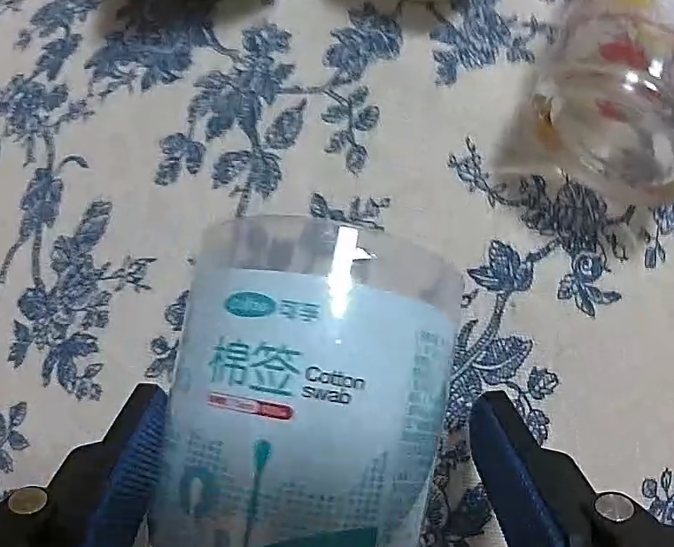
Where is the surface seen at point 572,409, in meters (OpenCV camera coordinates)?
(0.061, 0.036, 0.130)

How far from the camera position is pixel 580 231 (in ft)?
0.475

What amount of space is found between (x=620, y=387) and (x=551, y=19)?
12.8 cm

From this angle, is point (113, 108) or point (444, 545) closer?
point (444, 545)

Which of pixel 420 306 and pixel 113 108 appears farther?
pixel 113 108

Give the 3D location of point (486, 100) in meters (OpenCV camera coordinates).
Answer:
(0.047, -0.054, 0.161)

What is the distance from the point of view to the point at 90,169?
0.529 feet

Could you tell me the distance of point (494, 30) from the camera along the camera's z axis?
0.170m

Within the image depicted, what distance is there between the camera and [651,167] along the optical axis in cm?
12.5

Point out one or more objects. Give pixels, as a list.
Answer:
- clear plastic cotton-swab cup (309, 436)
- printed glass (646, 38)

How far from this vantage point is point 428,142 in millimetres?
157

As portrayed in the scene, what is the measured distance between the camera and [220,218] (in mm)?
152

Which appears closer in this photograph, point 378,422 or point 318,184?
point 378,422

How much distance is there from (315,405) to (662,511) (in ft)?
0.355

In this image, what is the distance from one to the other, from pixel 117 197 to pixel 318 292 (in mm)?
99

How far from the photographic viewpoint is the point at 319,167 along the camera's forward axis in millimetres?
156

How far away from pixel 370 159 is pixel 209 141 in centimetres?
5.0

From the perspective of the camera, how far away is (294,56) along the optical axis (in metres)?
0.170
